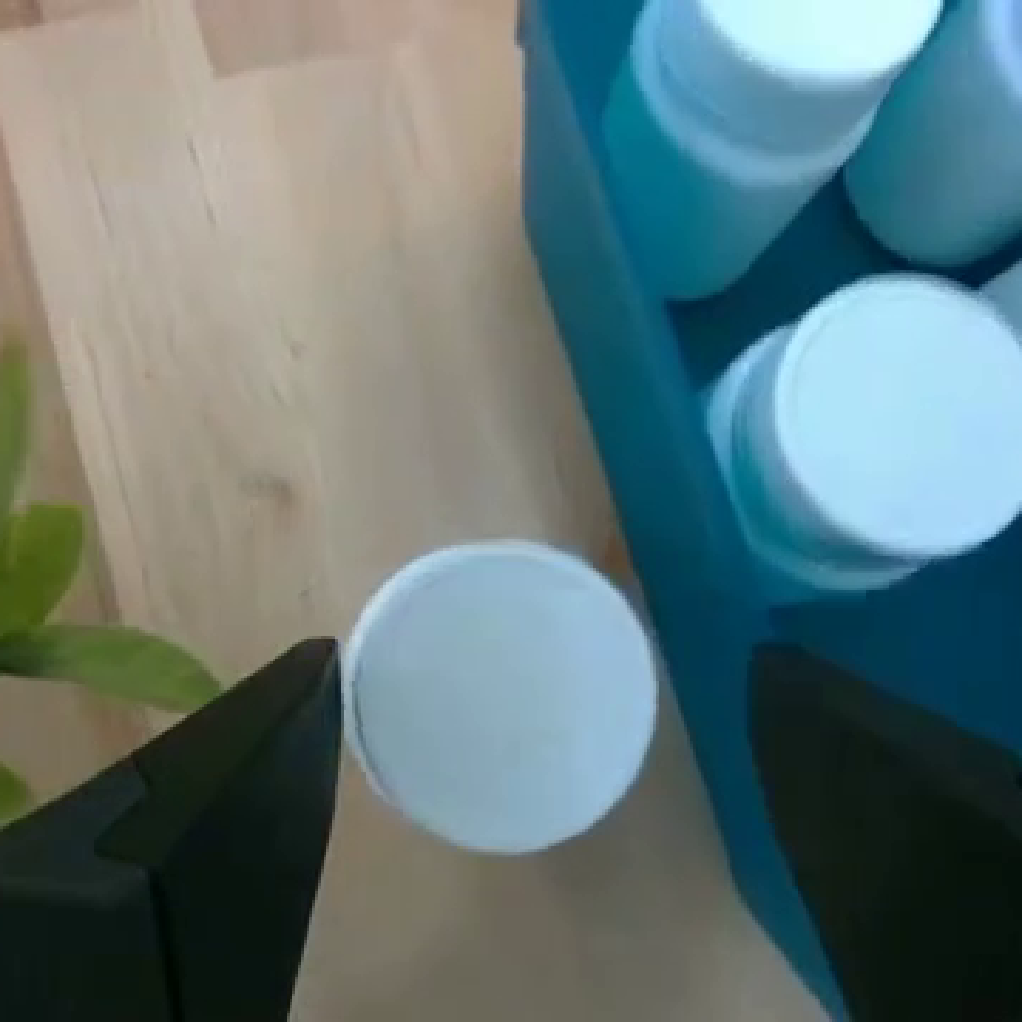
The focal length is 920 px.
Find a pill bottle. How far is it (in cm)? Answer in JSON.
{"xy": [501, 696], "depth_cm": 10.4}
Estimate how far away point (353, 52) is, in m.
0.191
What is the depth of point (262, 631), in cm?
17.2
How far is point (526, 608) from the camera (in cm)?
10.6
